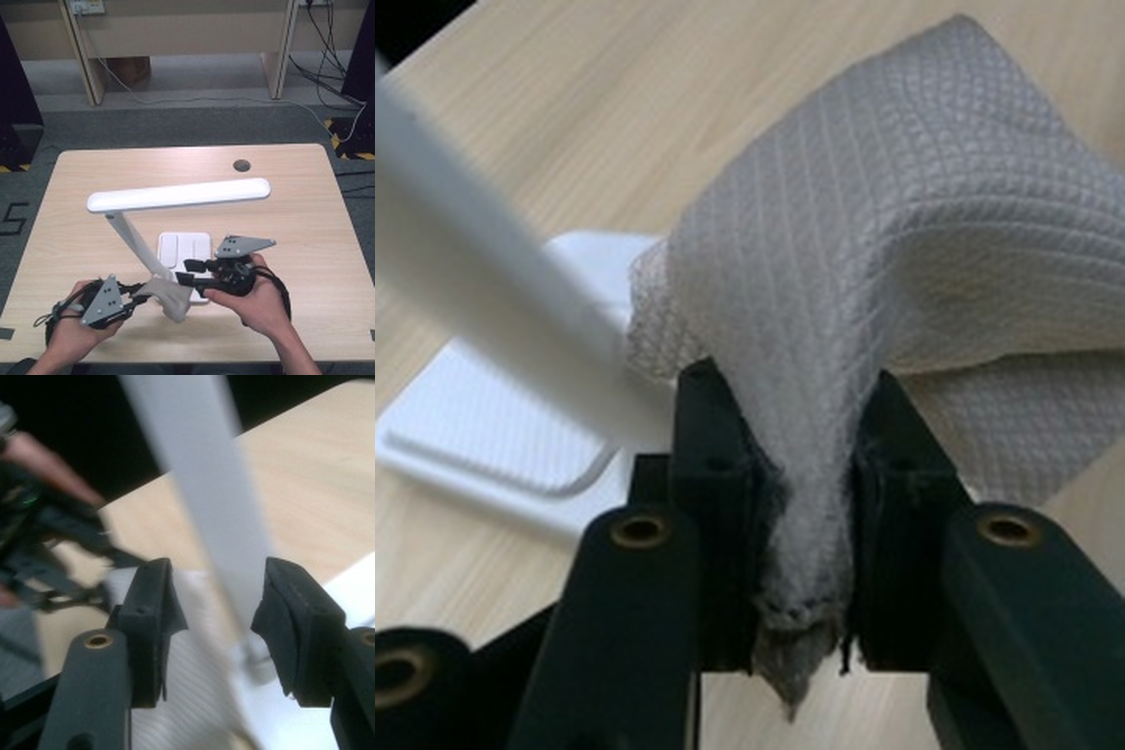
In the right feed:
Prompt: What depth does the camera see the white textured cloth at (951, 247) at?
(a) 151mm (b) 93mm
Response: b

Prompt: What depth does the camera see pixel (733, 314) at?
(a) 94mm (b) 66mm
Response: a

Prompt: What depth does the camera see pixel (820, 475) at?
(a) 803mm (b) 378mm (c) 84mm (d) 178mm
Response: c

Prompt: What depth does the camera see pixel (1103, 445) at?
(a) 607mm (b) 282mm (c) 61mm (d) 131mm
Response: d

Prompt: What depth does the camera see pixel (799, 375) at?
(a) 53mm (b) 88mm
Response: b

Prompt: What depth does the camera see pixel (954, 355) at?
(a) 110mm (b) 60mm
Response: a

